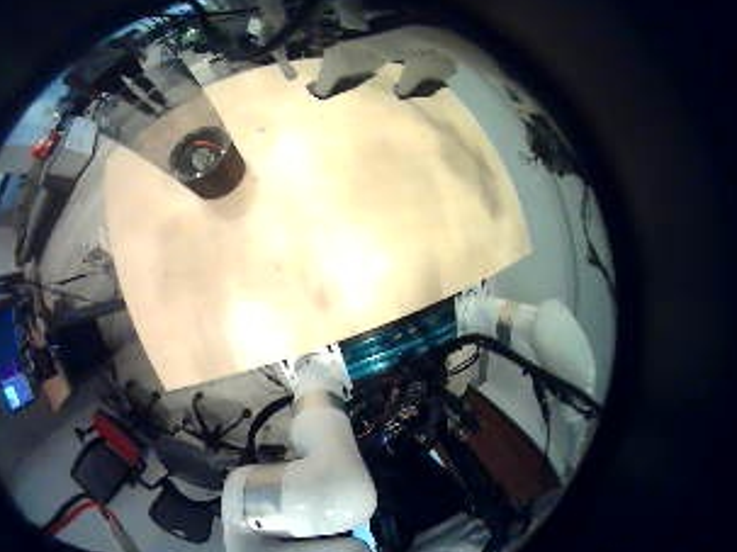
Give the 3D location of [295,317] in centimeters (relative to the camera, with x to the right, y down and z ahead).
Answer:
(-13.2, 7.6, 31.3)

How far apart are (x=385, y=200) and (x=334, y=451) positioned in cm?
41.6

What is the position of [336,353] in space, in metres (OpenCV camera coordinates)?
(-0.061, 0.170, 0.377)

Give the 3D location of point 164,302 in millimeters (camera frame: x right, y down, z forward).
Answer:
(-404, 34, 209)

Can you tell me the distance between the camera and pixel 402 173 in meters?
0.40

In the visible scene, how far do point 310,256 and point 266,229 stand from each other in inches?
3.77

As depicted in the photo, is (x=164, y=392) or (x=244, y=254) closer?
(x=244, y=254)

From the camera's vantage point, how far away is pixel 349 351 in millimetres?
398

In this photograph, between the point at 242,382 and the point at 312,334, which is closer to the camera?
the point at 312,334

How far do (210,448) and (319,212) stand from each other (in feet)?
5.50

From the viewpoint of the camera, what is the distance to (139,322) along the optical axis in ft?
0.58

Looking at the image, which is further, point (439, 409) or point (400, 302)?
point (439, 409)

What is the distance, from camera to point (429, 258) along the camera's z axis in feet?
1.35

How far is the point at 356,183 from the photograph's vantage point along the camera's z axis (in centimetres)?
35.9

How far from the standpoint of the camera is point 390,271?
38.0cm

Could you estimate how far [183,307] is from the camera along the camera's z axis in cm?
22.8

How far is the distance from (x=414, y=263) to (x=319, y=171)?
0.850 feet

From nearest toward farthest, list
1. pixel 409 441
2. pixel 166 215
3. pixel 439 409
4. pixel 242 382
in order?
pixel 166 215, pixel 439 409, pixel 409 441, pixel 242 382

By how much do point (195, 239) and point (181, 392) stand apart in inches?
56.39

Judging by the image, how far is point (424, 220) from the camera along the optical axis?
1.345ft

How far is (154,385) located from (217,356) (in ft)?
4.84

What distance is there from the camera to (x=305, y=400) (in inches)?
9.43

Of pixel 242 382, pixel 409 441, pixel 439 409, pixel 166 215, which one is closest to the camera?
pixel 166 215
